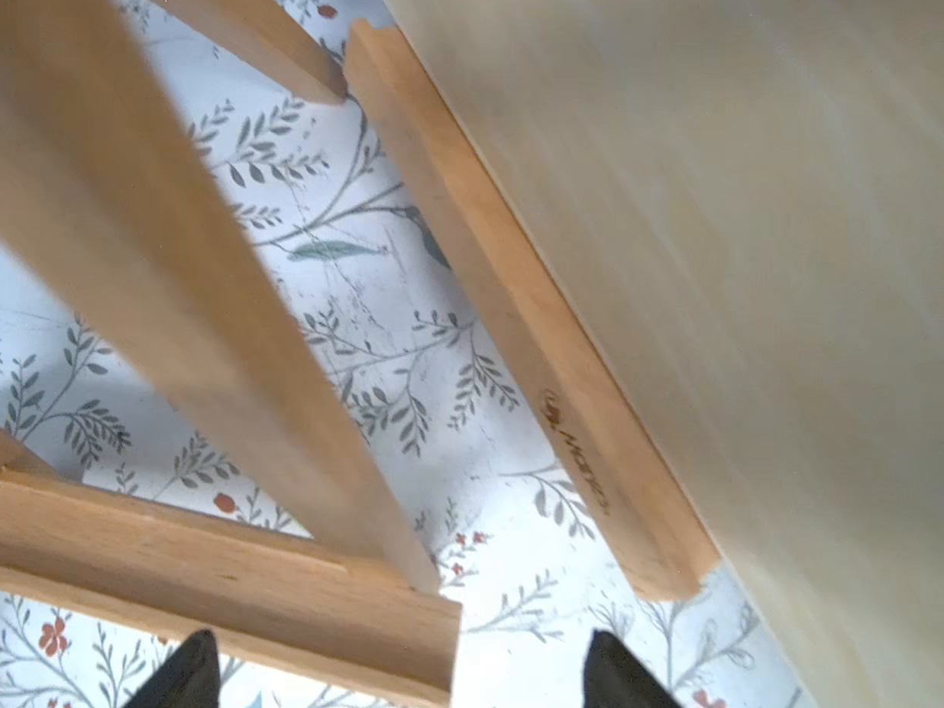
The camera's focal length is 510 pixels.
In reality, the wooden strip located at <632, 494> is 2.4 cm wide.
From the camera's viewpoint, the closer of the wooden strip located at <632, 494> and the light plywood board located at <816, 137> is the light plywood board.
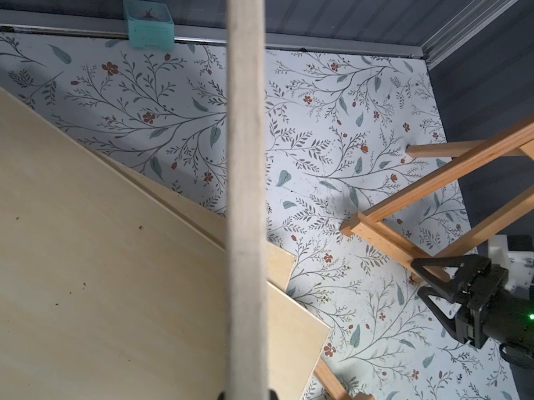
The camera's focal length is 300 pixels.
In reality, the small teal block is 5.8 cm wide.
From the camera's viewpoint, the closer of the easel located at <521, 141> and the small teal block is the easel.
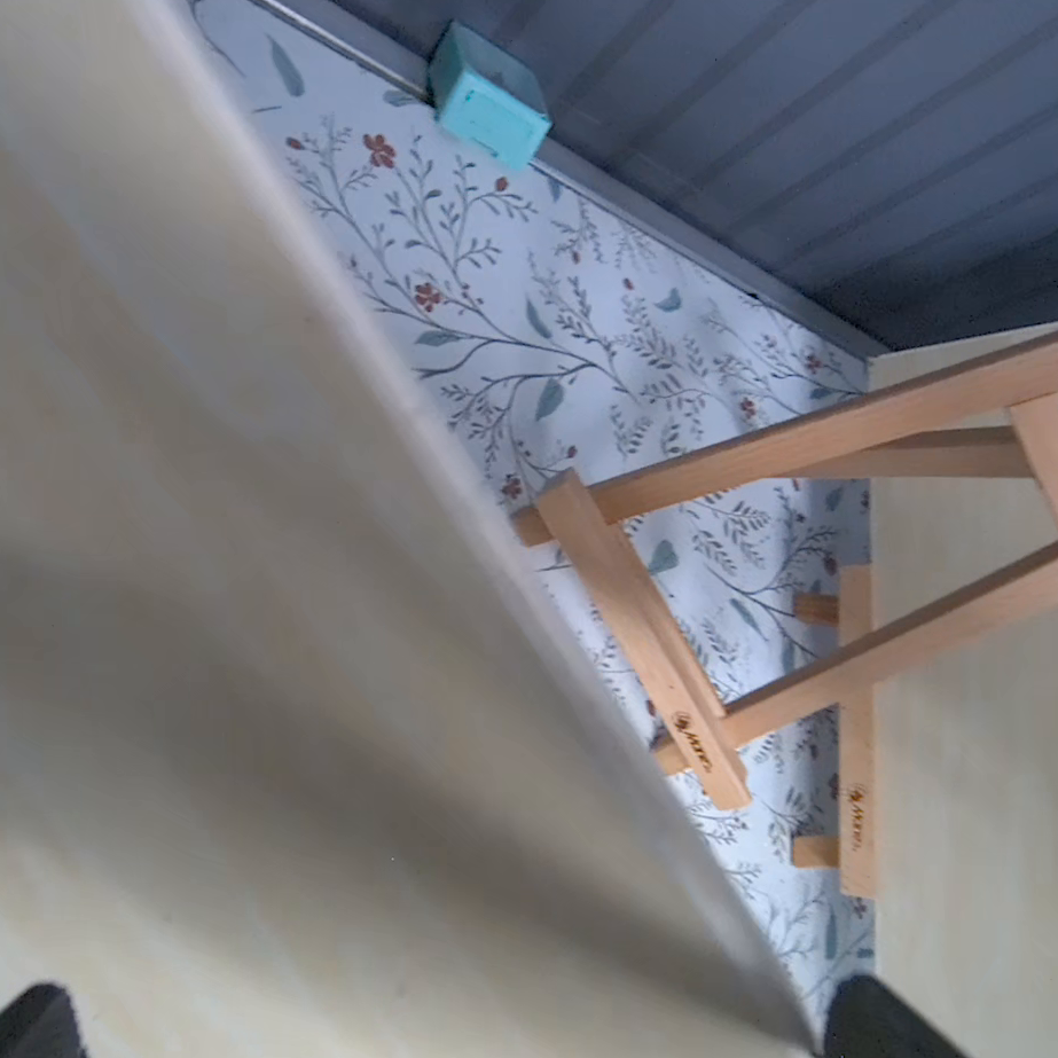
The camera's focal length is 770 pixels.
In reality, the small mint box is 7.3 cm wide.
